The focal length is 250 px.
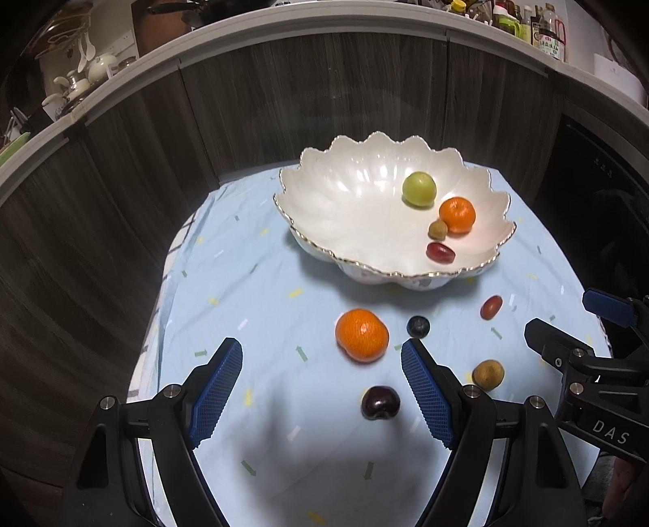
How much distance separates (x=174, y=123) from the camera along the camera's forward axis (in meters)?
0.436

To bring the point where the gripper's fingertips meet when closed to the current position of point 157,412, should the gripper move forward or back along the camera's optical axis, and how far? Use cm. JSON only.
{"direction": "back", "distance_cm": 7.2}

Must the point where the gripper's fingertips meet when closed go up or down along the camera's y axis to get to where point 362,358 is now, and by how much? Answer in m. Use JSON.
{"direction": "down", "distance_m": 0.031}

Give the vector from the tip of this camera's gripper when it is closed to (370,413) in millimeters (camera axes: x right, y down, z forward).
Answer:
(37, 67, 31)

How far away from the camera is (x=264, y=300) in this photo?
25.3cm

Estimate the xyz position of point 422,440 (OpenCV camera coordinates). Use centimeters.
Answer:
(8.0, 13.0, 15.3)

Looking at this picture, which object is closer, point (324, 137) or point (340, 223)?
point (340, 223)

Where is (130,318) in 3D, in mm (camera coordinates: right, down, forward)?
(-622, 140, 632)

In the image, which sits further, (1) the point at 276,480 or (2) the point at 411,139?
(2) the point at 411,139

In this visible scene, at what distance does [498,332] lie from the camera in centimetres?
19.9

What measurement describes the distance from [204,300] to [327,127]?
1.521 ft

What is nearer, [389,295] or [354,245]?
[389,295]

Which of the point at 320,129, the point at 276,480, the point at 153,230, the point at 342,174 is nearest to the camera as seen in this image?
the point at 276,480

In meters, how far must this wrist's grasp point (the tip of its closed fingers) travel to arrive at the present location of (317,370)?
0.086

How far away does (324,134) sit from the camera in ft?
1.688

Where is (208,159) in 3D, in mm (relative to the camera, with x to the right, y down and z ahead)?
(-284, -293, 534)

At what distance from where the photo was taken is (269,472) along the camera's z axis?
148 mm

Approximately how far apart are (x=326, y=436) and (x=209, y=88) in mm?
631

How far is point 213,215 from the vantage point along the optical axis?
1.180ft

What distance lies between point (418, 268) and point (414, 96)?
17.72 inches

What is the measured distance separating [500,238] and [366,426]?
0.724ft

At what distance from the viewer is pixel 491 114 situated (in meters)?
0.430

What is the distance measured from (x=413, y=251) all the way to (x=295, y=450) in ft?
0.768

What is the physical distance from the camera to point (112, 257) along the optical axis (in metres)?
0.571

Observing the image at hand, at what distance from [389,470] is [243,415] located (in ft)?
0.414

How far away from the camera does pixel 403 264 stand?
259 mm

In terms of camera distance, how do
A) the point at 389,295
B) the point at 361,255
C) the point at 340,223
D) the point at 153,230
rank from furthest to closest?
the point at 153,230, the point at 340,223, the point at 361,255, the point at 389,295
